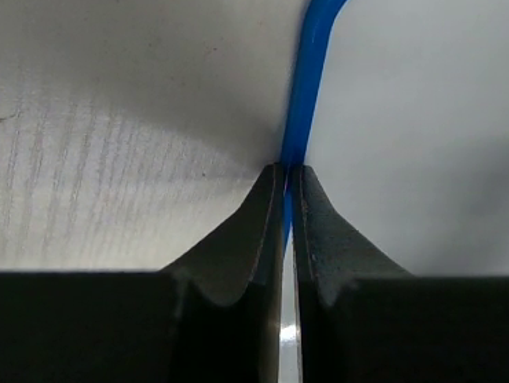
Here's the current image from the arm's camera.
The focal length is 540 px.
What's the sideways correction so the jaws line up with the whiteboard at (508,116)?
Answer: Right: 68 mm
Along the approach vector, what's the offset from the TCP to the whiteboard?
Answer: 23 mm
